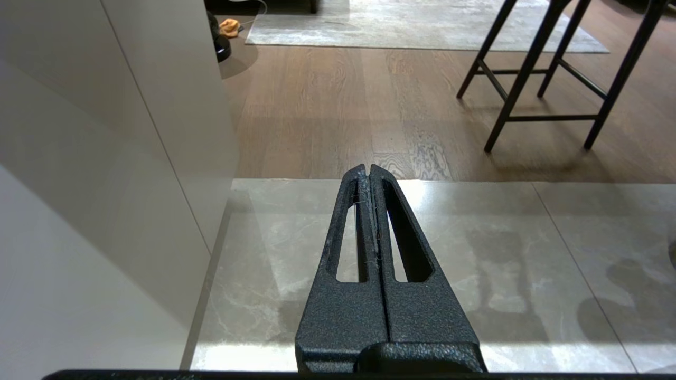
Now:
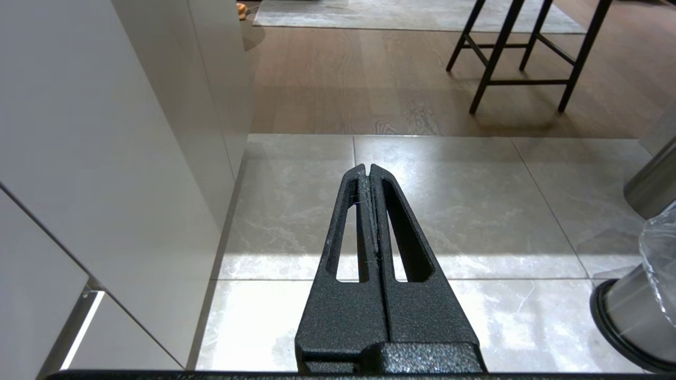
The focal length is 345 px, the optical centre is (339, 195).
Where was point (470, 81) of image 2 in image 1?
[484, 110]
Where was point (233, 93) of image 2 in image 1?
[207, 151]
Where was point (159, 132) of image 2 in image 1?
[71, 268]
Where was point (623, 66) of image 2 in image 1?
[652, 91]
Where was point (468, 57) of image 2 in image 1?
[481, 83]
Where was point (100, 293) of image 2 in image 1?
out of view
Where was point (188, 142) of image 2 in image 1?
[130, 251]
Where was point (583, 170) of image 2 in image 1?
[619, 225]
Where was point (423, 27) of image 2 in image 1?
[430, 46]
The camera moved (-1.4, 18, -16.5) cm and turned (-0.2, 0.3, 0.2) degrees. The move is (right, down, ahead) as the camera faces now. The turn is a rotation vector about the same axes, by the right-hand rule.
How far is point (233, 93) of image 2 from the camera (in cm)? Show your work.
In image 1: (207, 151)
Lens distortion: small
Corrected for the turn = (207, 151) rotated by (0.2, -0.3, -0.2) degrees = (205, 150)
Parallax in y = 150 - 93 = 57 px
Pixels from centre = 150 - 195 = -45 px
Depth = (focal length * move down - pixels from centre * move ahead) / parallax = (345 * 18 - (-45) * (-16.5)) / 57 = (6210 - 742.5) / 57 = 5467.5 / 57 = 95.9 cm
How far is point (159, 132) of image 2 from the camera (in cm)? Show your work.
In image 1: (71, 268)
Lens distortion: small
Corrected for the turn = (71, 268) rotated by (0.2, -0.3, -0.2) degrees = (69, 268)
Parallax in y = 268 - 132 = 136 px
Pixels from centre = 268 - 195 = 73 px
Depth = (focal length * move down - pixels from centre * move ahead) / parallax = (345 * 18 - 73 * (-16.5)) / 136 = (6210 - (-1204.5)) / 136 = 7414.5 / 136 = 54.5 cm
